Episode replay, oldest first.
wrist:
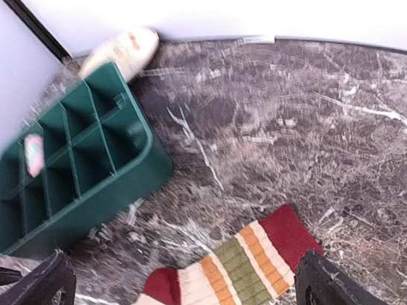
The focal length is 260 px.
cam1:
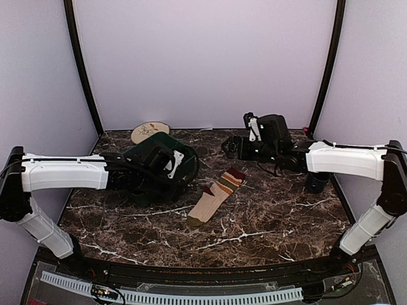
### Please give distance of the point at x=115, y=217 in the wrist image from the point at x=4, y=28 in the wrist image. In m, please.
0.641

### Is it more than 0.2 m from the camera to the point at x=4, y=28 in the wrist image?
yes

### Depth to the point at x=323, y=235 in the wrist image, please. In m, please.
0.249

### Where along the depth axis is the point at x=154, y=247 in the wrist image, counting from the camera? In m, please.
0.303

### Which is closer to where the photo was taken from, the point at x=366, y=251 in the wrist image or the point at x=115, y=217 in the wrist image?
point at x=366, y=251 in the wrist image

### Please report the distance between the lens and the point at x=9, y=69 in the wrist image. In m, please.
0.552

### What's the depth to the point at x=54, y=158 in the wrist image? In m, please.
0.347

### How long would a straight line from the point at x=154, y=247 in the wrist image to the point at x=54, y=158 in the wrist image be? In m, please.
0.205

